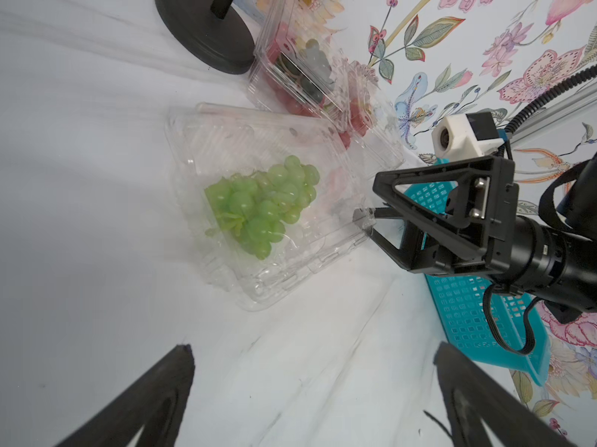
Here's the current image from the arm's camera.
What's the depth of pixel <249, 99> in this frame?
roughly 30.1 cm
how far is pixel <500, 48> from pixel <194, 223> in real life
roughly 62.3 cm
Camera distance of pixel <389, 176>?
roughly 17.4 cm
